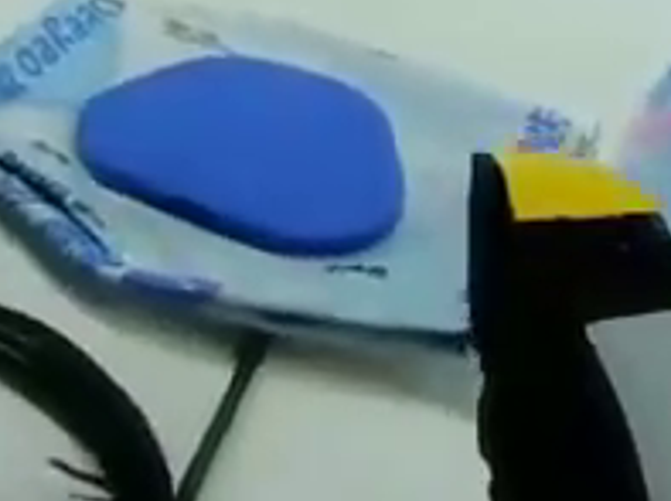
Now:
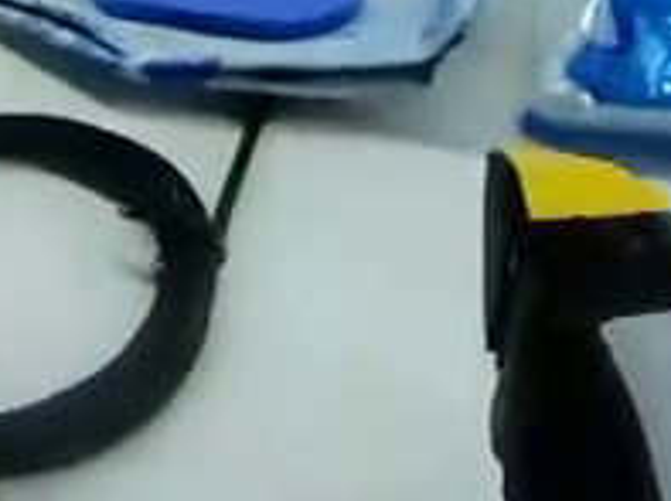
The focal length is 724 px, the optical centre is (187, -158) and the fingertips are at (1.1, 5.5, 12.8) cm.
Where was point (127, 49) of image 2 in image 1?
[111, 244]
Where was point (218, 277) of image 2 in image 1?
out of view
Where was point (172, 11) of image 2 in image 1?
[172, 198]
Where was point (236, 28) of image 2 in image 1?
[244, 233]
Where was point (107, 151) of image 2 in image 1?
[73, 374]
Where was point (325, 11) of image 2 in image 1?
[352, 230]
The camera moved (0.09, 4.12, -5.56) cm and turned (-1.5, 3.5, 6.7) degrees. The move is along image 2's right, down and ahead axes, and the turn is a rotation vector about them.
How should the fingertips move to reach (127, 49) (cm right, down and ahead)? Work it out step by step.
Same point in image 1: (111, 244)
Lens distortion: too large to triangulate
Depth by eye ≈ 24.1 cm
Right of the camera ≈ -2.1 cm
Down from the camera ≈ 7.1 cm
Offset = (right, down, depth) - fingertips = (-2.1, 7.1, 24.1) - (1.1, 5.5, 12.8) = (-3.2, 1.6, 11.3) cm
Between the fingers? no
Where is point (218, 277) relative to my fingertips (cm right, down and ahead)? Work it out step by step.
Same point in image 1: out of view, so can't triangulate
Depth by eye ≈ 15.8 cm
Right of the camera ≈ 0.8 cm
Down from the camera ≈ 10.9 cm
Offset = (right, down, depth) - fingertips = (0.8, 10.9, 15.8) - (1.1, 5.5, 12.8) = (-0.3, 5.4, 3.0) cm
Between the fingers? no
